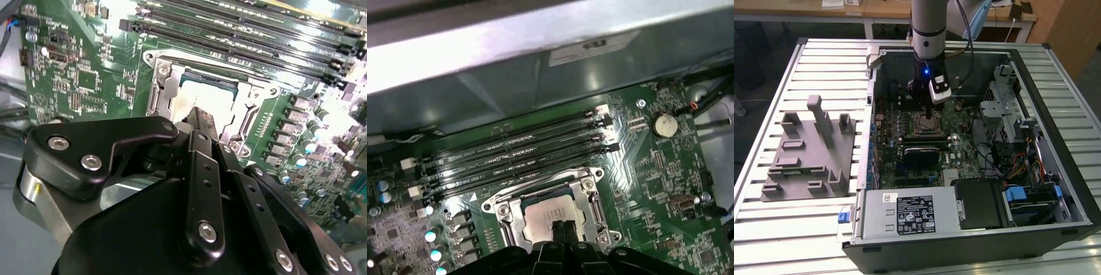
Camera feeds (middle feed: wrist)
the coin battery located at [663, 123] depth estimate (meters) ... 0.191
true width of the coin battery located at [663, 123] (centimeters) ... 2.3
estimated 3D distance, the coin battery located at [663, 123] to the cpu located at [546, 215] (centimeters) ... 12.4
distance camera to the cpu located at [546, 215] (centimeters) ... 17.9
